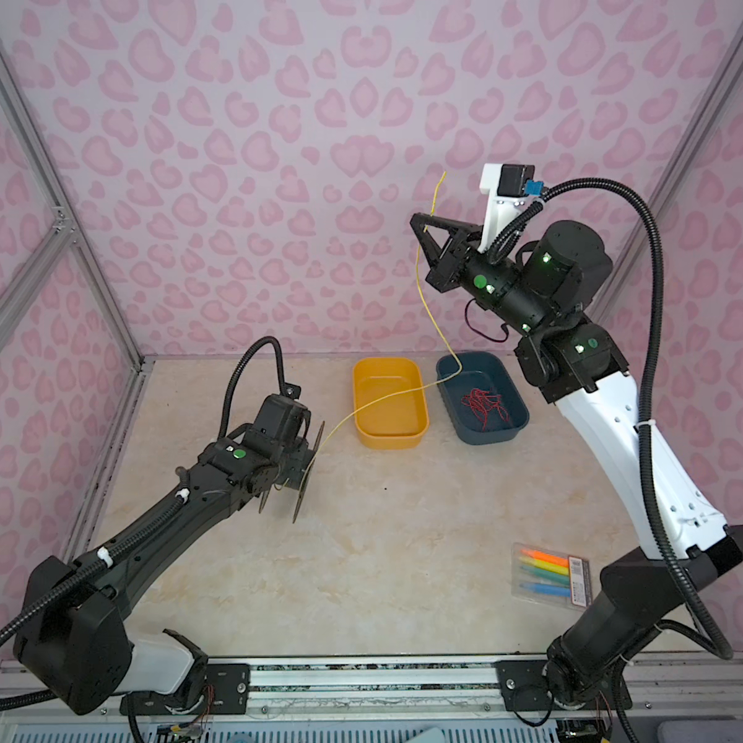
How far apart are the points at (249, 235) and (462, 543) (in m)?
0.780
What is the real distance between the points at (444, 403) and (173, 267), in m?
0.715
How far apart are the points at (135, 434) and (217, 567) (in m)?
0.394
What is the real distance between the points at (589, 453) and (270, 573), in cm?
73.6
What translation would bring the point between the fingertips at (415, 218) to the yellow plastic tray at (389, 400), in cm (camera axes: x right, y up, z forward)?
-0.8, -23.3, 19.7
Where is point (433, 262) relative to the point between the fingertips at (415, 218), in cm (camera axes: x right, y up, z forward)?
2.0, -6.1, -1.8
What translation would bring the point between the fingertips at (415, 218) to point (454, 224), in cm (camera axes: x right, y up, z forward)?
3.7, -2.6, -4.9
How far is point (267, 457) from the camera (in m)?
0.621
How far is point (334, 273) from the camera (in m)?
1.080
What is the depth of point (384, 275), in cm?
108.6
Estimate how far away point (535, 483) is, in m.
0.991
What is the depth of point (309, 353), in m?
1.263
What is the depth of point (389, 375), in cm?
112.5
